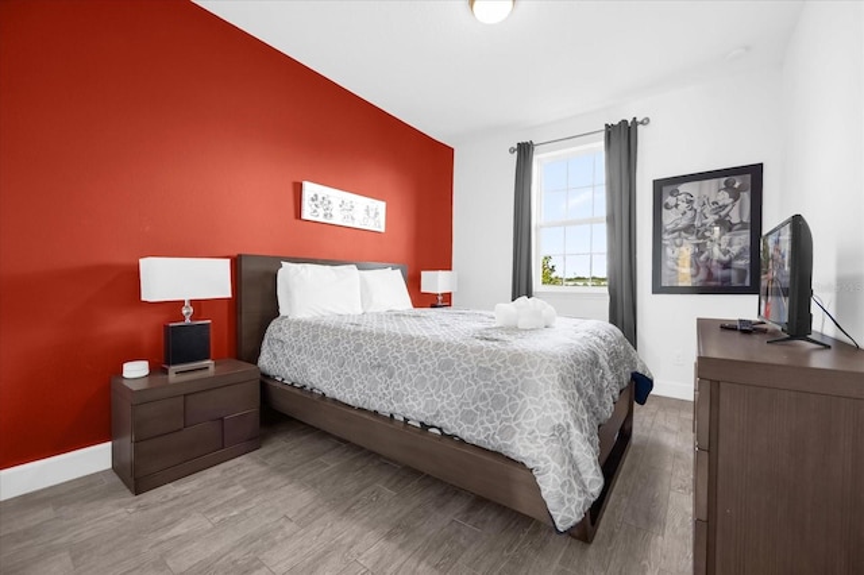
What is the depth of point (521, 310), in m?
2.291
